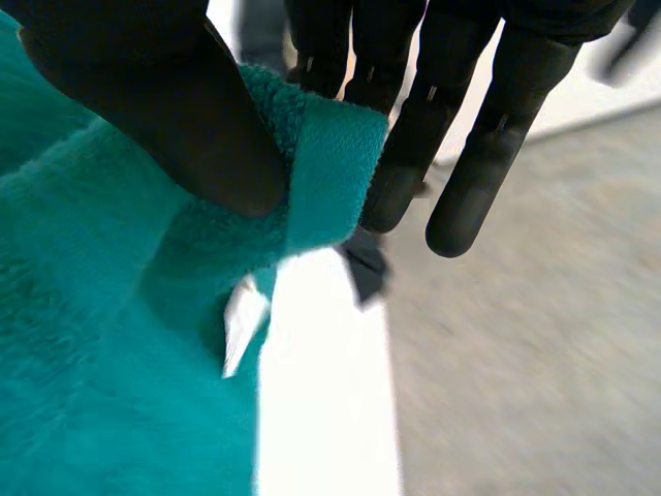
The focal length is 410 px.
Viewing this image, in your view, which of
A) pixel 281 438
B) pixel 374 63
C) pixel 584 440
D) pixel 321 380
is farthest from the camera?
pixel 584 440

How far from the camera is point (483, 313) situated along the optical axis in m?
0.641

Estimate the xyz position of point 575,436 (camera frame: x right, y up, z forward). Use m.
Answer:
(0.313, -0.241, 0.506)

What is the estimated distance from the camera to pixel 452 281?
69.4 centimetres

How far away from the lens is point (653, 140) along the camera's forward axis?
696 millimetres

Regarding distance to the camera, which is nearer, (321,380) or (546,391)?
(321,380)

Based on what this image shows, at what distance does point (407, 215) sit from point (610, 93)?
1.451ft

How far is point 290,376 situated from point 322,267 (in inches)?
6.43

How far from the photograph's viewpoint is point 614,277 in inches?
23.44

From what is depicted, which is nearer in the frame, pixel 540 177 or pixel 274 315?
pixel 274 315

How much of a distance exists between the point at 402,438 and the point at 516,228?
39.6cm

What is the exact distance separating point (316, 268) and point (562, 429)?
38.2 cm

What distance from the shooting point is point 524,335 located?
599 mm

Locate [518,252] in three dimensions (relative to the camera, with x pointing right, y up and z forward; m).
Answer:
(0.320, -0.013, 0.676)

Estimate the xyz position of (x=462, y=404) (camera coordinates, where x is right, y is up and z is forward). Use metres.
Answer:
(0.193, -0.229, 0.579)

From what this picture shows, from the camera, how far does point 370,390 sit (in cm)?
55.7

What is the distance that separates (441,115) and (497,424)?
532 millimetres

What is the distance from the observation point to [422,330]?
0.665 meters

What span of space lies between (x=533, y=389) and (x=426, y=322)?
18.0 cm

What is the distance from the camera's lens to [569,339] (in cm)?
57.2

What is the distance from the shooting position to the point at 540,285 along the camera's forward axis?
63.0 centimetres

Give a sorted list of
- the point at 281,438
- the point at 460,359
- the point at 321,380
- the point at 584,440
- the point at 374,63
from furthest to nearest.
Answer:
the point at 460,359 > the point at 584,440 > the point at 321,380 > the point at 281,438 > the point at 374,63

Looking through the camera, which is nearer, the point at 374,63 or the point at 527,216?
the point at 374,63
